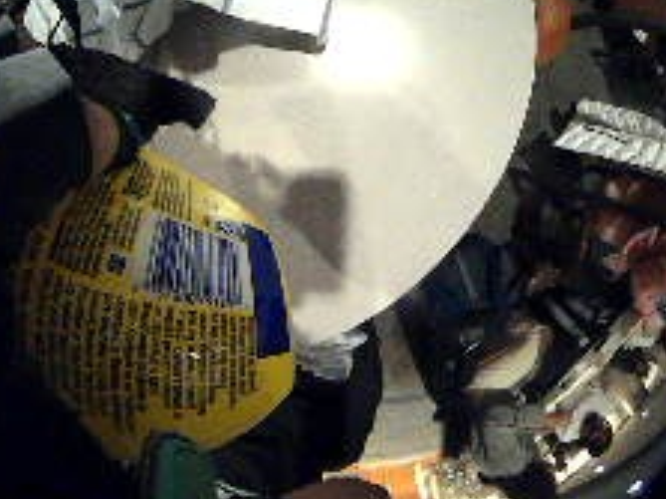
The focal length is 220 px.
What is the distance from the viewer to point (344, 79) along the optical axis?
113 mm

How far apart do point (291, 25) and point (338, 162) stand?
9.0cm

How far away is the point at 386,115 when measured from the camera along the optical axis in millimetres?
124

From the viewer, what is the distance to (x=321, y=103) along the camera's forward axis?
121 mm

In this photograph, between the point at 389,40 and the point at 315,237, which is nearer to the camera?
the point at 389,40

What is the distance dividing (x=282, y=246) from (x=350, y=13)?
0.171 metres

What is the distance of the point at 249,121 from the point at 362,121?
0.074 metres

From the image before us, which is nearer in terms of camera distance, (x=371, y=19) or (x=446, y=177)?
(x=371, y=19)

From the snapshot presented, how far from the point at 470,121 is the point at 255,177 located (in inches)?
6.13

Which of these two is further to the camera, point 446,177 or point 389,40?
point 446,177

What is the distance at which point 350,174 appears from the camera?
14.5 cm

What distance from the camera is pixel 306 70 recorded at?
0.361 ft

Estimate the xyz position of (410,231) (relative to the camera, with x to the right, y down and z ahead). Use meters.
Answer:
(0.059, -0.013, 0.165)

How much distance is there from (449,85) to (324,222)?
0.428ft

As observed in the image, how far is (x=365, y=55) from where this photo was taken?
0.342ft

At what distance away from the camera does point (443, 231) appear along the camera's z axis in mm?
164

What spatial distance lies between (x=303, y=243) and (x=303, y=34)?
0.462ft

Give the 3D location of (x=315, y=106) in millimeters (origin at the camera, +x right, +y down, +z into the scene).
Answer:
(-12, -89, 122)

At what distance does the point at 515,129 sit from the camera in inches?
4.70

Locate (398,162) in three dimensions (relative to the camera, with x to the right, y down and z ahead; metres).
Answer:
(0.044, -0.057, 0.139)

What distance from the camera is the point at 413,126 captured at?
127 mm
